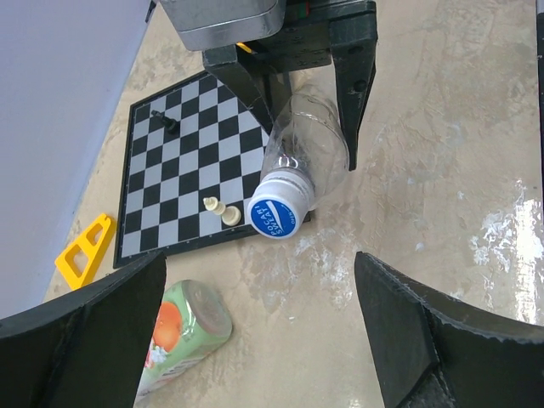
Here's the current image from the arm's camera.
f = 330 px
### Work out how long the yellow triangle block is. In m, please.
0.116 m

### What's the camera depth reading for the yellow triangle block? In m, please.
0.541 m

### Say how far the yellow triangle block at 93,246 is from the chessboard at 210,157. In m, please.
0.251 m

